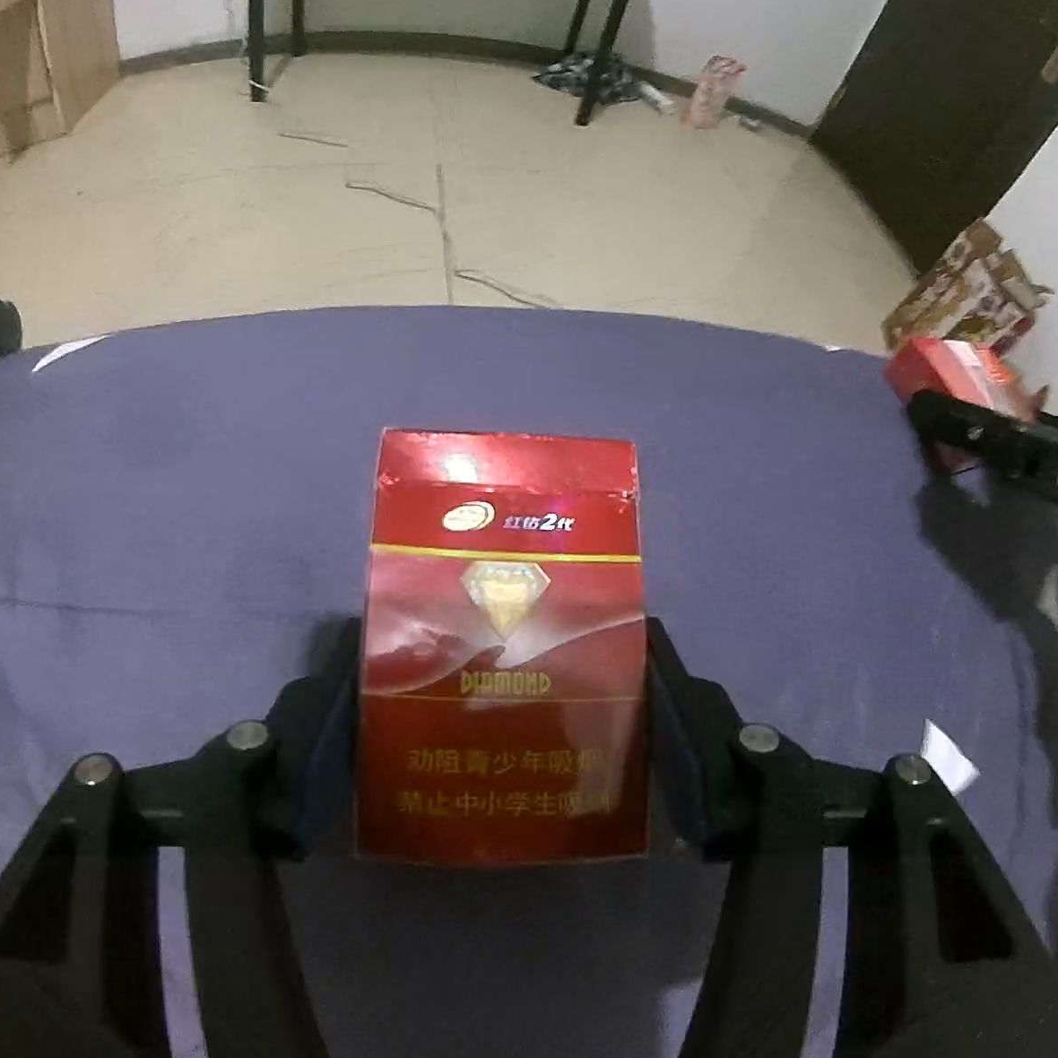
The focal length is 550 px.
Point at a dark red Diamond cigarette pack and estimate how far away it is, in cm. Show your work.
Pixel: (503, 655)
Opposite edges: (364, 646), (644, 653)
Size in pixels = √((644 − 364)² + (653 − 646)²) = 280 px
Physical size ≈ 5.3 cm
Distance = focal length × physical size ÷ size in pixels = 550 × 5.3 ÷ 280 = 10.4 cm
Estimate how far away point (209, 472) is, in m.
0.133
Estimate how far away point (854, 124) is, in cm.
142.6
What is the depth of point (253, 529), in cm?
12.9
